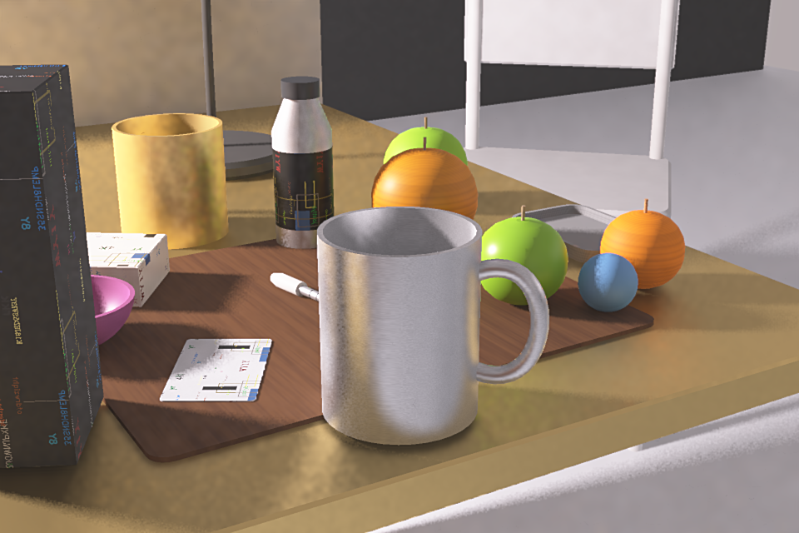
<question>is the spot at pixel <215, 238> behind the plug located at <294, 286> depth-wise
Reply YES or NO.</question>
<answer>YES</answer>
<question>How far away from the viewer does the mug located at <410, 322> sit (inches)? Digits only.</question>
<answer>21.0</answer>
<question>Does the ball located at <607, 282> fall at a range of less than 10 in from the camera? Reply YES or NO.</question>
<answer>NO</answer>
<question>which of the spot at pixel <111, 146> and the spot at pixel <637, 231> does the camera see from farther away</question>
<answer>spot at pixel <111, 146></answer>
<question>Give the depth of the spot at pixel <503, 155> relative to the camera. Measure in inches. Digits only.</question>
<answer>86.9</answer>
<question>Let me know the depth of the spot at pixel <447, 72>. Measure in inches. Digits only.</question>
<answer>190.5</answer>
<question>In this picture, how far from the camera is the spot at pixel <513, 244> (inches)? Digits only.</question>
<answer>27.9</answer>
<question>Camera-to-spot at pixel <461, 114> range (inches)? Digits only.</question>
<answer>189.8</answer>
